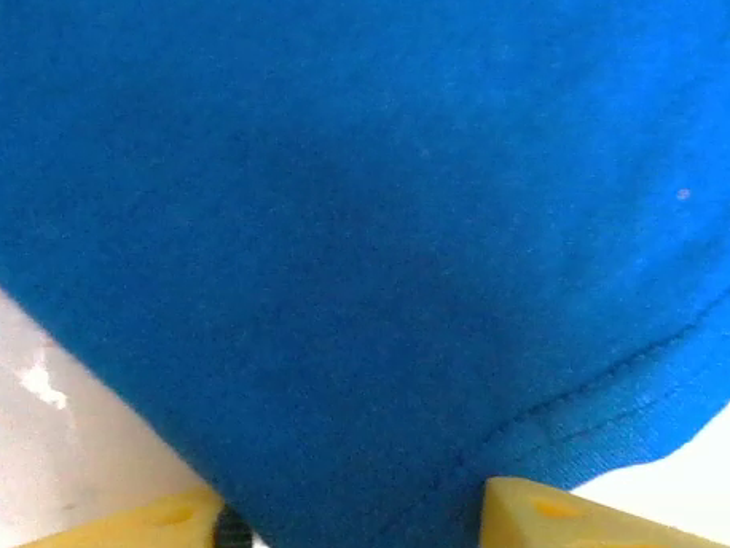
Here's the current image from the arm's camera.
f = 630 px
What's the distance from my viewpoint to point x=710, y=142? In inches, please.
3.1 inches.
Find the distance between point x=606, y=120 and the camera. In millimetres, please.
75 millimetres.
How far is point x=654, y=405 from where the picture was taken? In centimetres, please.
9.0 centimetres.
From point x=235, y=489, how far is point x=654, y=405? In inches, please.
2.4 inches.
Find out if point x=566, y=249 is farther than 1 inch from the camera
Yes.
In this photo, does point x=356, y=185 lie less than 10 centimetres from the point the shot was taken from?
Yes.
